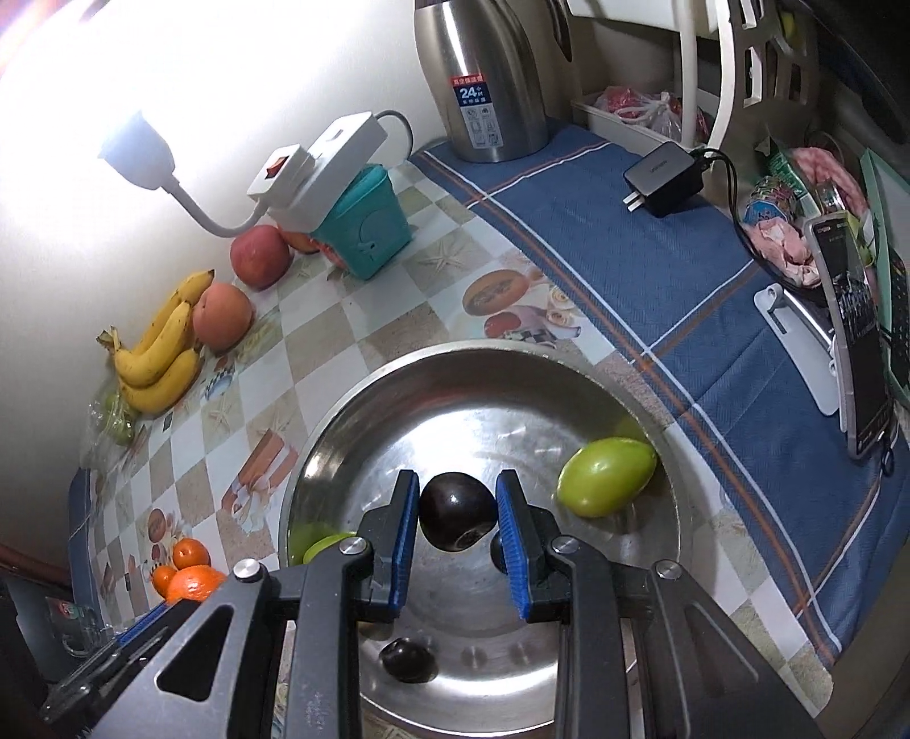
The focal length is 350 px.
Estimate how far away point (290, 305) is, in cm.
32.8
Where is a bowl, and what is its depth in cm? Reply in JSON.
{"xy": [398, 363], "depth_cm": 21.5}
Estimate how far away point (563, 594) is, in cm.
6.6
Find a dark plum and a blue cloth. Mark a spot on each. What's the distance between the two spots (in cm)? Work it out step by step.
Dark plum: at (456, 511), depth ≈ 11.2 cm
Blue cloth: at (653, 295), depth ≈ 21.9 cm
Offset across the image ≈ 18.3 cm
Depth offset = 21.9 − 11.2 = 10.7 cm
Distance = √(offset across the image² + depth offset²) = √(18.3² + 10.7²) = 21.2 cm
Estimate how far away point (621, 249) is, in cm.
24.4
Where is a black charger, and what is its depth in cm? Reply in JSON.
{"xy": [661, 176], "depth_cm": 21.5}
